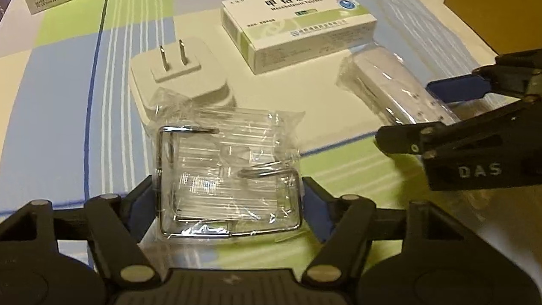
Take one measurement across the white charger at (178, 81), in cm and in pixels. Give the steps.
Real size: about 5.6 cm
Endpoints: (138, 94), (221, 68)
Size in pixels = sqrt((221 - 138)^2 + (94 - 68)^2) = 87 px
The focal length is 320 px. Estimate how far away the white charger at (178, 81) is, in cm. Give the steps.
Depth = focal length * real size / size in pixels = 320 * 5.6 / 87 = 20.6 cm
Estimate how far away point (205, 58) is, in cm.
21.3
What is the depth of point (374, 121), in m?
0.213
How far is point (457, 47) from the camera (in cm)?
26.8
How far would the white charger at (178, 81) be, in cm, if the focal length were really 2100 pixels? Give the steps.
Depth = focal length * real size / size in pixels = 2100 * 5.6 / 87 = 135.2 cm
